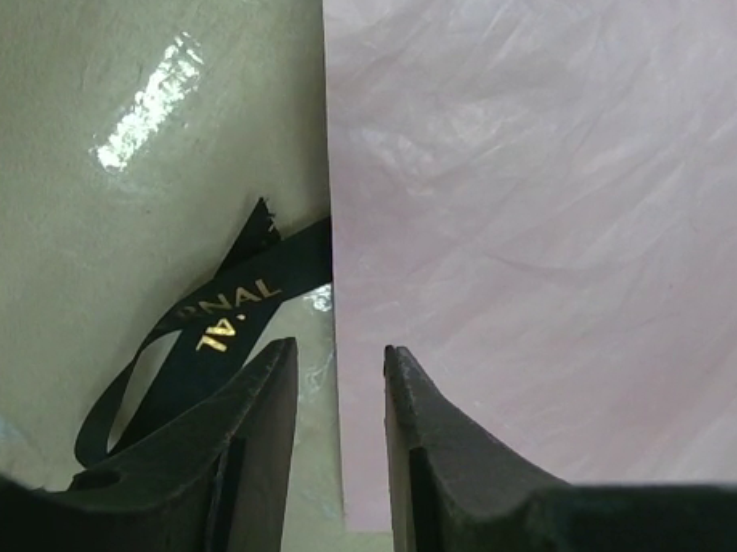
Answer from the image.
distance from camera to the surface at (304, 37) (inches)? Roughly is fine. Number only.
7
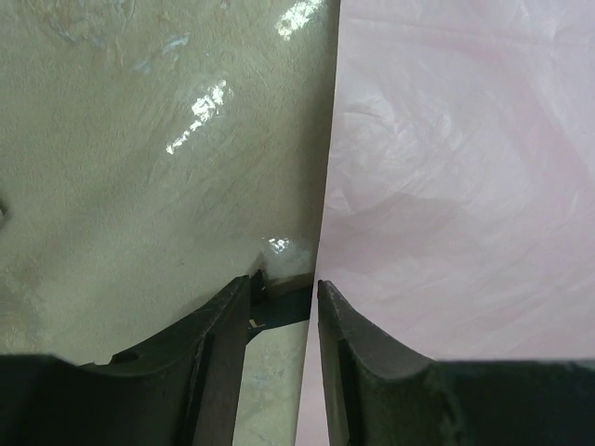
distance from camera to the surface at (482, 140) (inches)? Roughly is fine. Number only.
6
